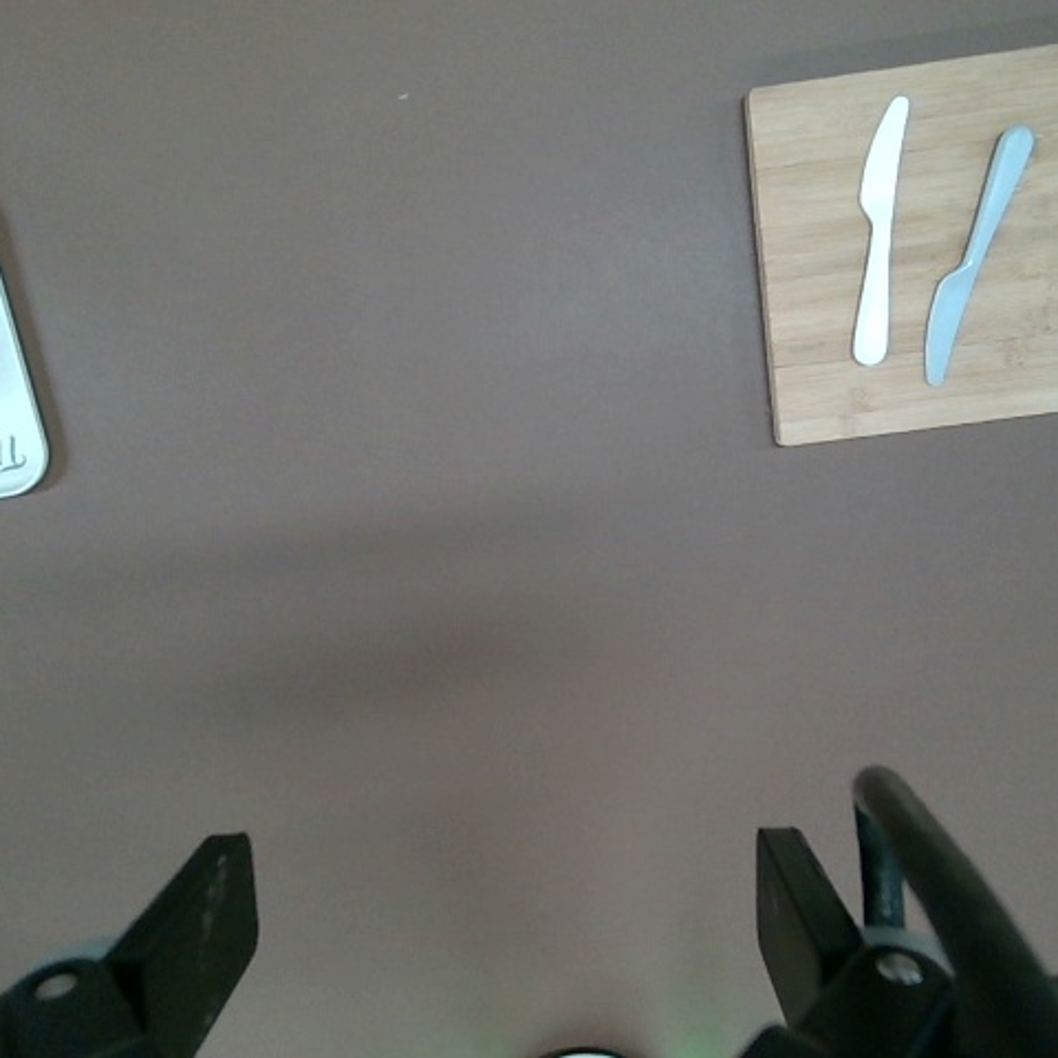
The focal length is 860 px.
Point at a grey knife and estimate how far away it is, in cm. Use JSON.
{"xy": [1019, 142], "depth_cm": 55.7}
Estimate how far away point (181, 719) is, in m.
0.652
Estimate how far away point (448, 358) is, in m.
0.603
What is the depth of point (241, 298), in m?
0.598
